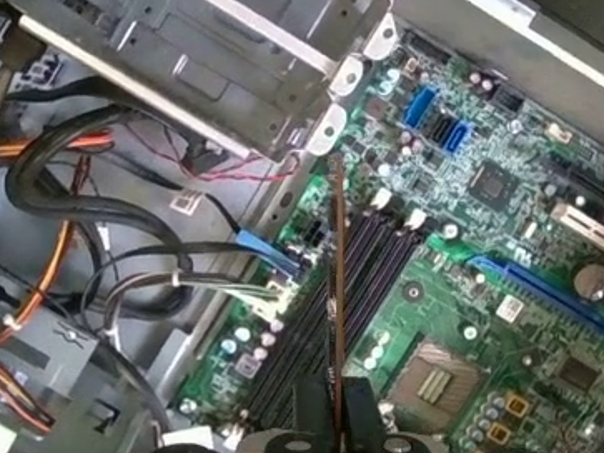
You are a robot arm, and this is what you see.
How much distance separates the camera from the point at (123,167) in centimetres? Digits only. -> 35.3
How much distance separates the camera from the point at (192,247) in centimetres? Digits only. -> 32.3
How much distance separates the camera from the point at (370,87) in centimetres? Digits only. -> 34.7
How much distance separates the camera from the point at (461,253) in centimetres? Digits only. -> 36.3
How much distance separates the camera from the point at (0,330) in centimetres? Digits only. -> 31.1
